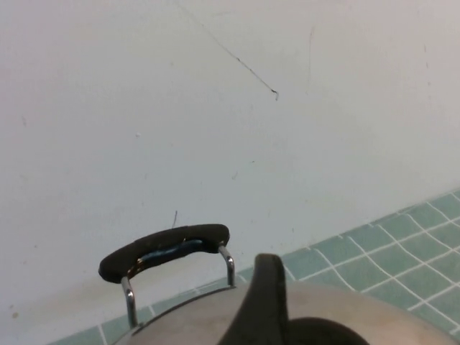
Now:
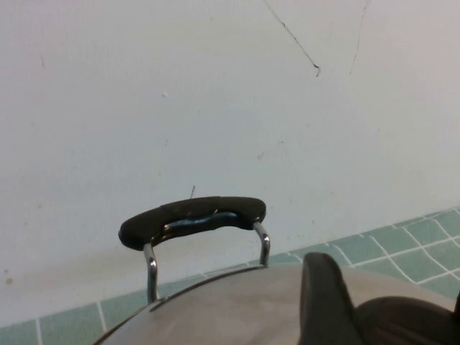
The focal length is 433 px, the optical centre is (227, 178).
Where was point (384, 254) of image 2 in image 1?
[362, 252]
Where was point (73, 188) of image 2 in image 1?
[63, 225]
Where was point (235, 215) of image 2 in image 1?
[201, 241]
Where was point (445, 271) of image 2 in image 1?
[420, 262]
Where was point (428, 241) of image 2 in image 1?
[402, 236]
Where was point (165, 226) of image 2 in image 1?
[138, 260]
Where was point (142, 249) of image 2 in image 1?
[120, 282]
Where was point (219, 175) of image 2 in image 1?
[197, 197]
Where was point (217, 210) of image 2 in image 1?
[185, 239]
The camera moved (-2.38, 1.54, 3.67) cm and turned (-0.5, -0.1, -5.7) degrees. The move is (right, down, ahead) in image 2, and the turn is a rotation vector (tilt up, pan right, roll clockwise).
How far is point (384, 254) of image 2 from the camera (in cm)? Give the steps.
Match in image 1: (362, 252)
Lens distortion: small
Corrected for the turn = (362, 252) rotated by (0.5, 0.1, 5.7) degrees = (355, 261)
Disparity in x = 355 - 384 = -29 px
Pixels from centre = 355 - 227 = 128 px
Depth = (focal length · move right - pixels from centre · move ahead) / disparity = (433 · (-2.38) - 128 · 3.67) / (-29) = (-1030.54 - 469.76) / (-29) = -1500.3 / (-29) = 51.7 cm
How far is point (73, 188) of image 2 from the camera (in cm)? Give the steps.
Match in image 1: (63, 225)
Lens distortion: small
Corrected for the turn = (63, 225) rotated by (0.5, 0.1, 5.7) degrees = (60, 205)
Disparity in y = 205 - 188 = 17 px
Pixels from centre = 205 - 178 = 27 px
Depth = (focal length · move down - pixels from centre · move ahead) / disparity = (433 · 1.54 - 27 · 3.67) / 17 = (666.82 - 99.09) / 17 = 567.73 / 17 = 33.4 cm
